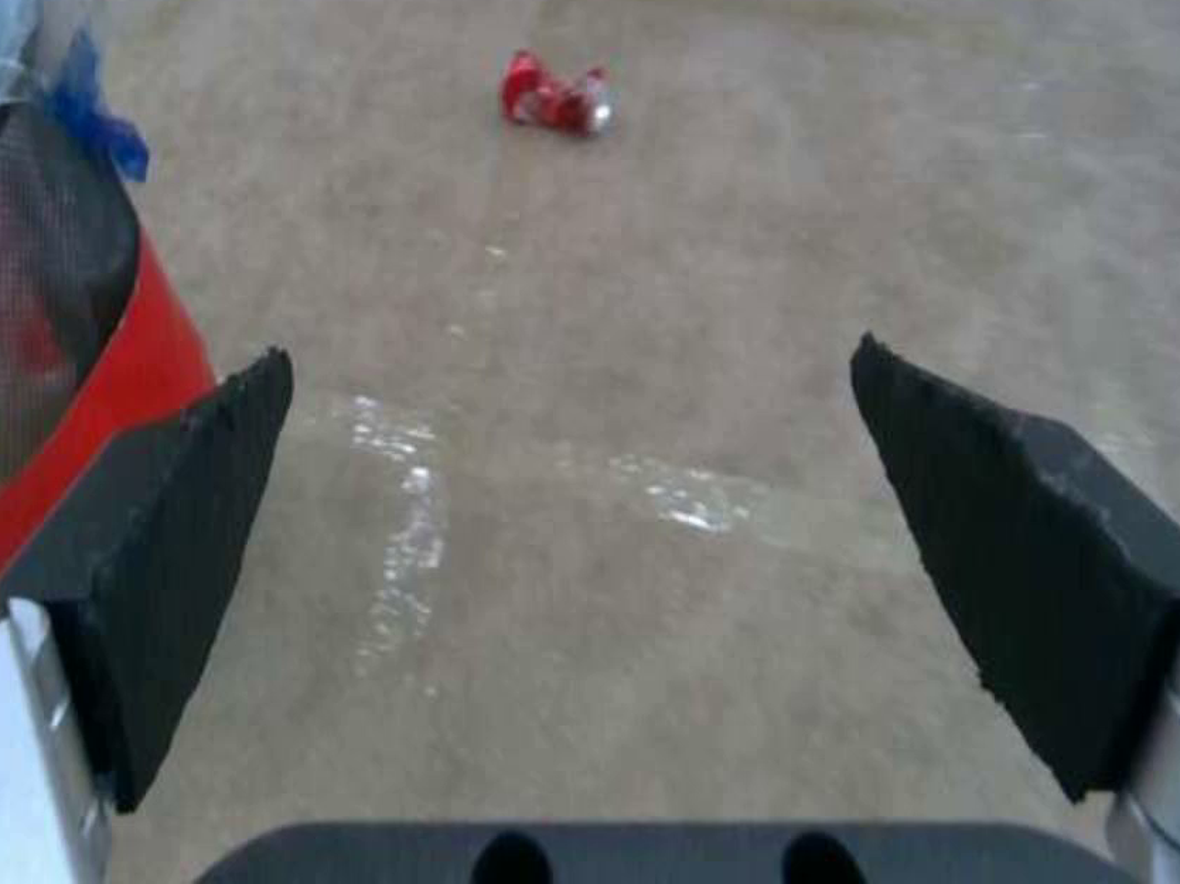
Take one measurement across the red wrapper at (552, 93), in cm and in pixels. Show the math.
Physical size ~ 12.5 cm
Opposite edges: (502, 81), (611, 109)
Apparent size = sqrt((611 - 502)**2 + (109 - 81)**2) = 113 px
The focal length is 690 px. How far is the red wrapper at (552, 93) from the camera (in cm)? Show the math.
Depth = focal length * physical size / apparent size = 690 * 12.5 / 113 = 76.3 cm
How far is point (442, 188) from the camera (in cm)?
74.5
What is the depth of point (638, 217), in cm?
71.5
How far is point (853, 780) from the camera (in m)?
0.440
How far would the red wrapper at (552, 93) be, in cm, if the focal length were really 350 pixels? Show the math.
Depth = focal length * physical size / apparent size = 350 * 12.5 / 113 = 38.7 cm
